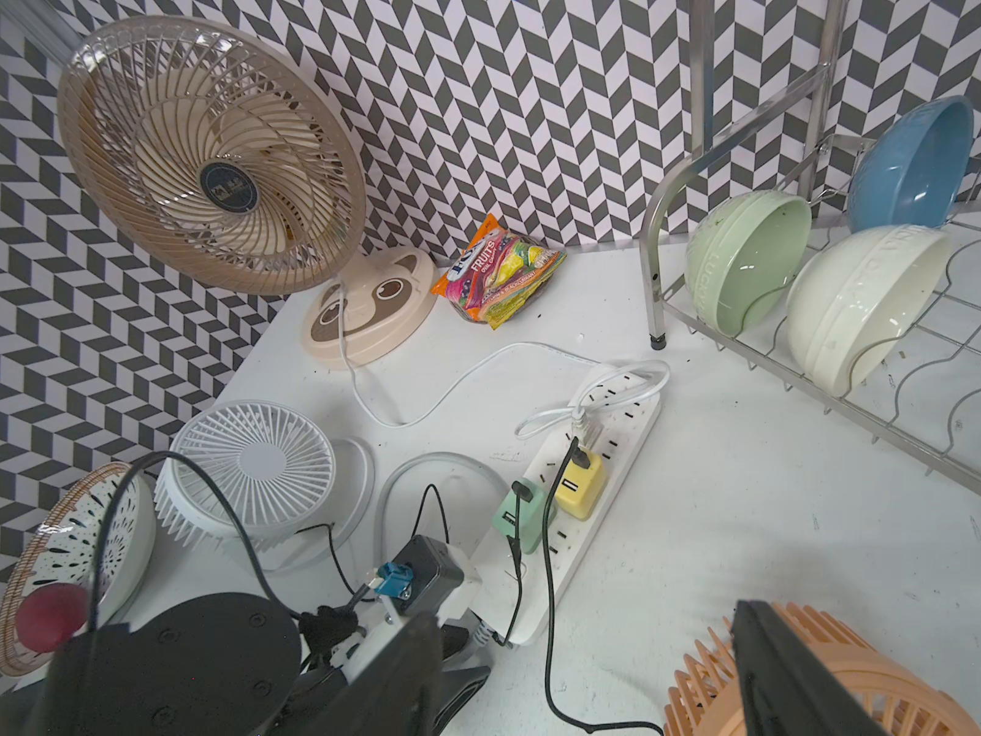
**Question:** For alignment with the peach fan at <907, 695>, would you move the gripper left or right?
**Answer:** To line up with the peach fan at <907, 695>, the gripper must shift right.

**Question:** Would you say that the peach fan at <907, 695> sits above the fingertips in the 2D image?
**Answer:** No.

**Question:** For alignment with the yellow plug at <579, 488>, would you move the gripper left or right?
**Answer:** To line up with the yellow plug at <579, 488>, the gripper must shift right.

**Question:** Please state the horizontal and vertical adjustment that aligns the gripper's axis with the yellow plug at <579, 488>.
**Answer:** To line the gripper up with the yellow plug at <579, 488> in its own frame, it should move 2.5 cm right and 13.2 cm down.

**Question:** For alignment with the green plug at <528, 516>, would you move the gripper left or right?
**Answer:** To line up with the green plug at <528, 516>, the gripper must shift left.

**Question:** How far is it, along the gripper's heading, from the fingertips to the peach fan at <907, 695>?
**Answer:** The forward offset of the peach fan at <907, 695> from the gripper's fingertips along the gripper's axis is 4.1 cm.

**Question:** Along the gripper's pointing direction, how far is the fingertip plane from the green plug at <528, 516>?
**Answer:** The gripper's remaining advance to be level with the green plug at <528, 516> is 19.4 cm.

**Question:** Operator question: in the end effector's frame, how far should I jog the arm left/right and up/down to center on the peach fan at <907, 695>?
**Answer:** The sideways and vertical offset from the gripper's axis to the peach fan at <907, 695> is 15.3 cm right and 10.7 cm down.

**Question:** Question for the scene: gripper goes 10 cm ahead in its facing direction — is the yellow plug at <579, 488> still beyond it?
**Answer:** yes

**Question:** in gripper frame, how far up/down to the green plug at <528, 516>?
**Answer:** The gripper's vertical error to the green plug at <528, 516>, expressed in its own frame, is 16.0 cm down.

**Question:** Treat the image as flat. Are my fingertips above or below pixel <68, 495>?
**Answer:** In the image, the fingertips are below pixel <68, 495>.

